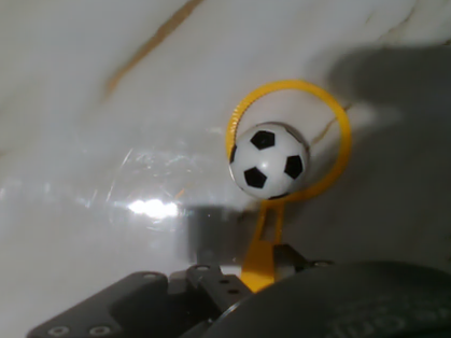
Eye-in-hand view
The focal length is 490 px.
The width across the ball works out to 3.4 centimeters.
In camera coordinates, the ball has a depth of 21.4 centimeters.
